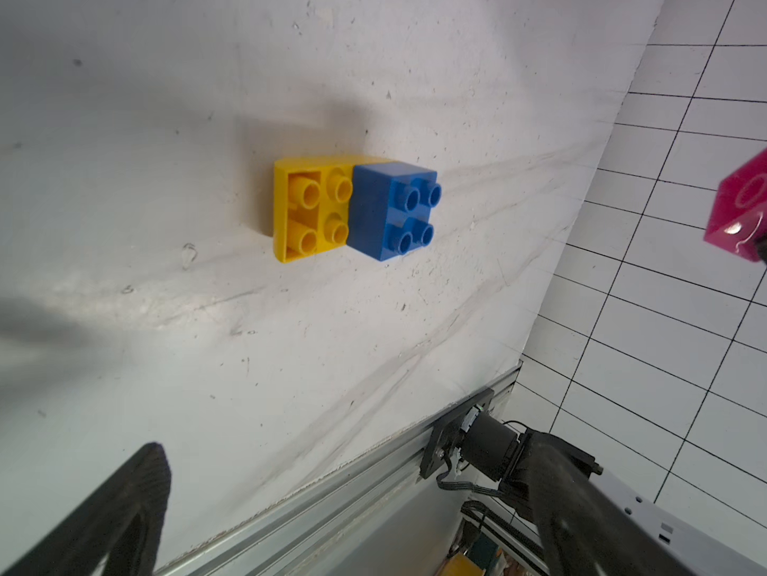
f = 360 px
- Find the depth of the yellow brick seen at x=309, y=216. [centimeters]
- About 12.8 cm
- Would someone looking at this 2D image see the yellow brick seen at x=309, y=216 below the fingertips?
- No
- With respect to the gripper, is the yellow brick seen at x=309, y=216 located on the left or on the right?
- Left
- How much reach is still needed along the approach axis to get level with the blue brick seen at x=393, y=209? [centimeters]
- About 6.5 cm
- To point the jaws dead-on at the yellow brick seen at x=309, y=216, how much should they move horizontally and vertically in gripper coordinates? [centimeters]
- Left by 1.5 cm, then up by 4.3 cm
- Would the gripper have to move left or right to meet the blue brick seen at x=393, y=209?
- Right
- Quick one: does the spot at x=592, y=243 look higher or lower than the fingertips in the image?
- Higher
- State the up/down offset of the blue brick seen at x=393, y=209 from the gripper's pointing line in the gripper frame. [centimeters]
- Up by 4.3 cm
